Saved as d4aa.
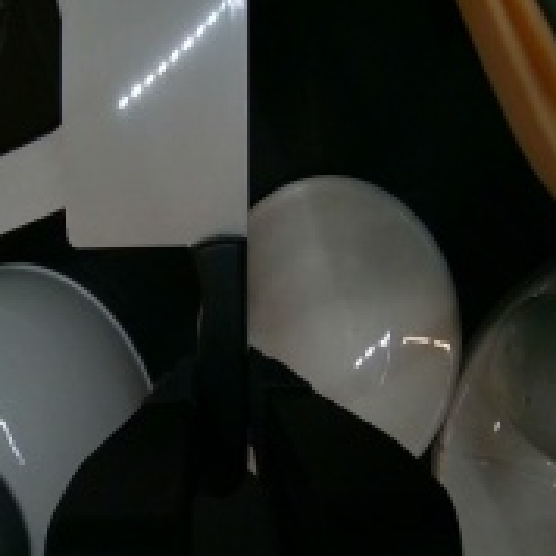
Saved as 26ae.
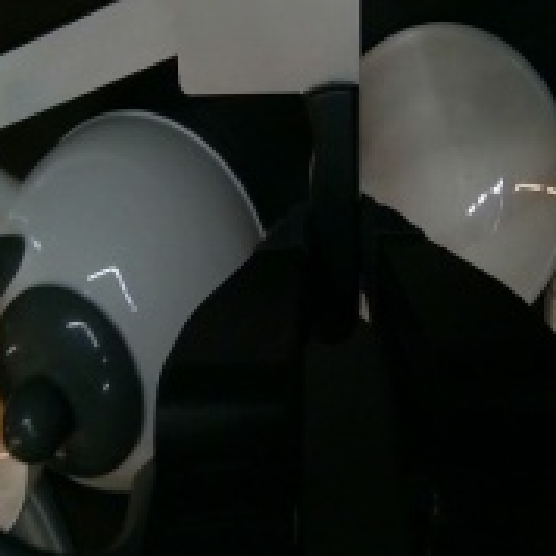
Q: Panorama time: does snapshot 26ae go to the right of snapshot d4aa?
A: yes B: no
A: B
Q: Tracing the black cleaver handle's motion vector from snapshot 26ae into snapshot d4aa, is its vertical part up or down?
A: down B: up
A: A
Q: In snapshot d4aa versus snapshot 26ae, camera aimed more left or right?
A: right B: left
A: A
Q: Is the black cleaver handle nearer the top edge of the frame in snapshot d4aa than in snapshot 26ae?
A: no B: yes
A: A
